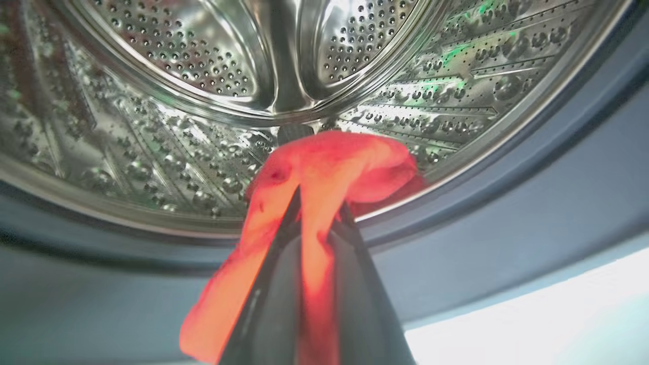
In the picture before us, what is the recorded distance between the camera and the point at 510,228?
159 millimetres

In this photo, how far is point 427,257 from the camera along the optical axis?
18.4cm

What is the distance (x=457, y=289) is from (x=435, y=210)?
0.199ft

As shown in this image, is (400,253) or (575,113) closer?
(575,113)

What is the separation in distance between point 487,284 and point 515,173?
0.252 feet

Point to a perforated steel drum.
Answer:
(203, 66)

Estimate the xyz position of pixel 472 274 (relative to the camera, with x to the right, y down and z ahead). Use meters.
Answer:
(0.099, 0.066, 0.164)

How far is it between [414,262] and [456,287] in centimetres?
3.1

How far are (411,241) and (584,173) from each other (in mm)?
113

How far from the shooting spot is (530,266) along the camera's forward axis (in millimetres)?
146

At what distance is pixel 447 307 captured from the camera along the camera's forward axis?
6.38 inches

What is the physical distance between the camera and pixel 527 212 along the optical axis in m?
0.154

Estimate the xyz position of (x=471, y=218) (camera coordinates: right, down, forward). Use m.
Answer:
(0.107, 0.031, 0.179)

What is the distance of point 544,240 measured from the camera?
144mm

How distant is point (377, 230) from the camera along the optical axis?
21.9 cm

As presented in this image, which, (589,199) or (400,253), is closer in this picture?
(589,199)

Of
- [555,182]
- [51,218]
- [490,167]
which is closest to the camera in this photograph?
[51,218]

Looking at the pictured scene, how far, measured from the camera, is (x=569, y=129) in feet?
0.469
